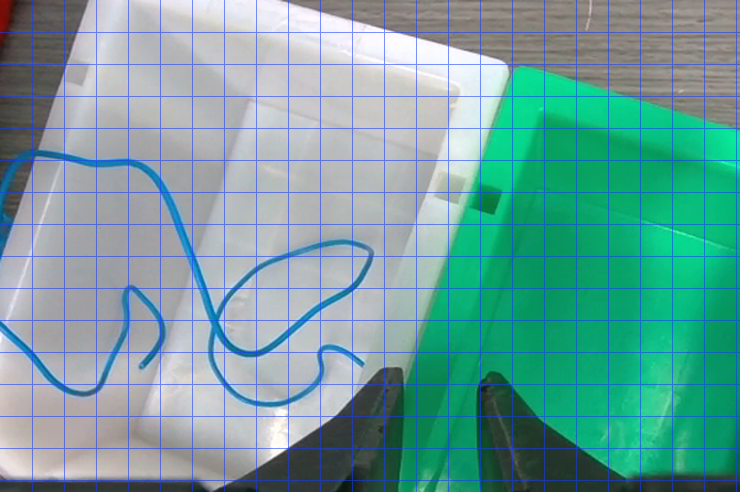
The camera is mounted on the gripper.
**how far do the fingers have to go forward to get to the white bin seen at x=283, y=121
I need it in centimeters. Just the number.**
13

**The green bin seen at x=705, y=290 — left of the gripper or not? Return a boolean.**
false

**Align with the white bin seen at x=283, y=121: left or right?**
left

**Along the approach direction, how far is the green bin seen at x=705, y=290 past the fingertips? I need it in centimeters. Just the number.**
6

